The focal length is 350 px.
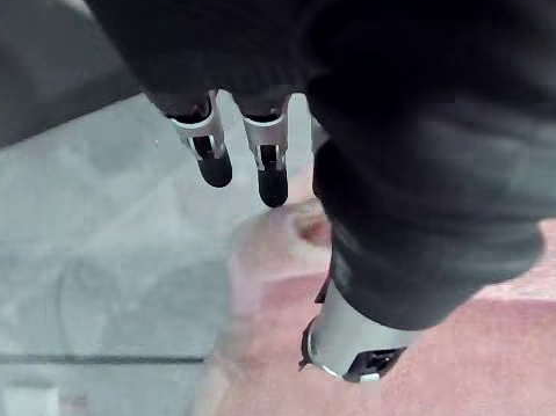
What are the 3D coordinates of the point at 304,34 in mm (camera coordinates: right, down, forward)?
(5, -30, 64)

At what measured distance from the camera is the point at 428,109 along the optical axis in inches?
1.97

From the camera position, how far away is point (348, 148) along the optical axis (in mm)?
63

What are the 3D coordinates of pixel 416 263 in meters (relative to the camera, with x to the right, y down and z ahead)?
(0.027, 0.011, 0.066)

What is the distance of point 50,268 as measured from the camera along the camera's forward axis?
1.263 ft

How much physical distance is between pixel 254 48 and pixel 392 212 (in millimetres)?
47

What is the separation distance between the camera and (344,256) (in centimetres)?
7.6

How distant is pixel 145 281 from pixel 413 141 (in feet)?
1.02

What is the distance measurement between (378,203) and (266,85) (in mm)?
50

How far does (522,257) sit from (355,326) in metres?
0.04

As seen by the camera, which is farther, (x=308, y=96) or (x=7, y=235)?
(x=7, y=235)

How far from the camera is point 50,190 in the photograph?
378 millimetres

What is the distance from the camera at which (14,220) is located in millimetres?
411

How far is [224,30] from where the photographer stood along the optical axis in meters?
0.08

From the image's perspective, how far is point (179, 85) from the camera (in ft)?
0.34

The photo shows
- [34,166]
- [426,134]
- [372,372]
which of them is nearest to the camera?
[426,134]

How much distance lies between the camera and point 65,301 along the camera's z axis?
0.38 m

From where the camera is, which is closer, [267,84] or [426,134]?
[426,134]

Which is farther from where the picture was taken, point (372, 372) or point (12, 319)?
point (12, 319)

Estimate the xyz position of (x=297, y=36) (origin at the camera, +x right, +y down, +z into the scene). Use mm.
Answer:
(4, -31, 67)

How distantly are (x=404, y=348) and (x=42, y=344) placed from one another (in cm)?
43.3

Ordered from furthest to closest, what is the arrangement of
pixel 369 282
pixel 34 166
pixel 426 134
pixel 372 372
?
pixel 34 166, pixel 372 372, pixel 369 282, pixel 426 134
